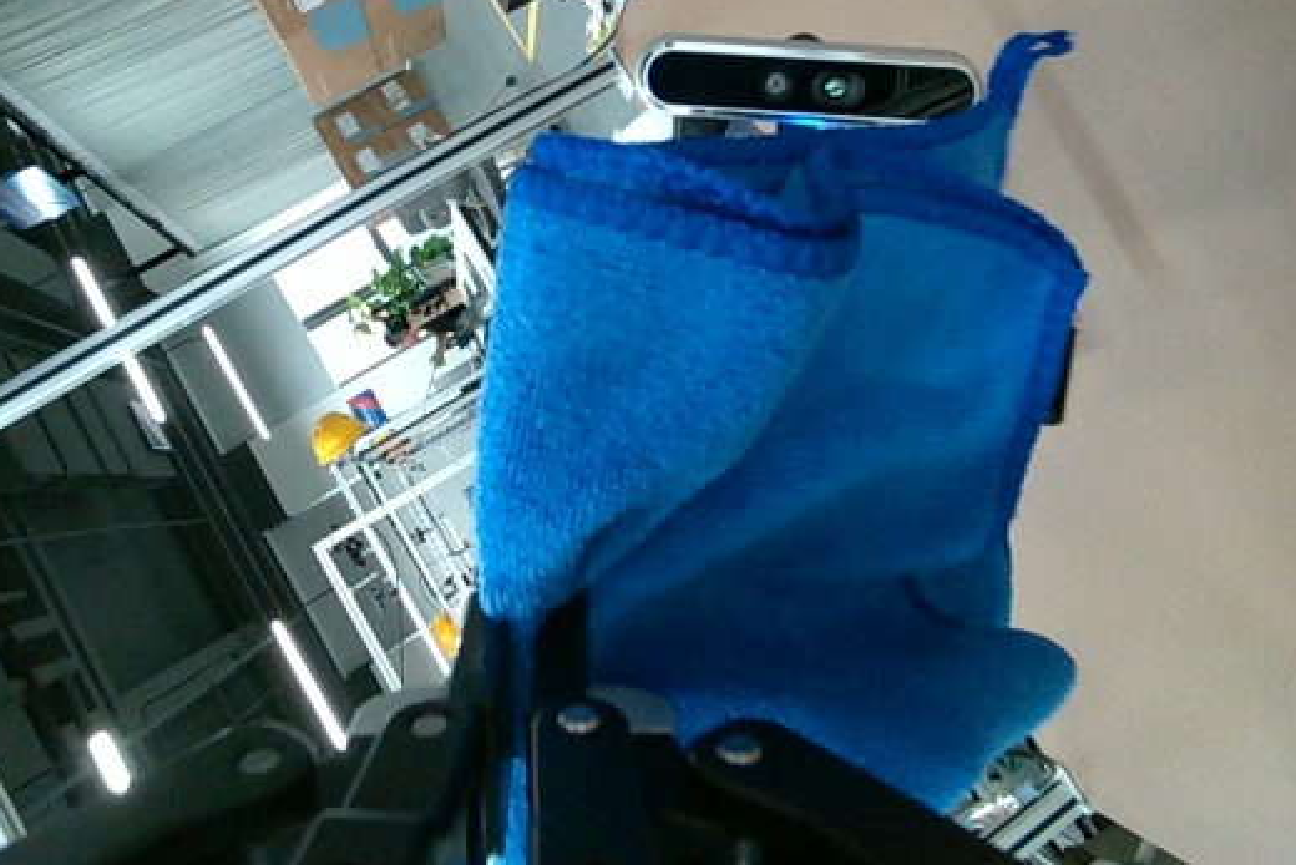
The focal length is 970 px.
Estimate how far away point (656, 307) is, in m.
0.14
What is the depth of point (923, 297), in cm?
15.7
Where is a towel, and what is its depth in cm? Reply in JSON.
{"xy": [776, 365], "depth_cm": 14.0}
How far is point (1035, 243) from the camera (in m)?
0.15
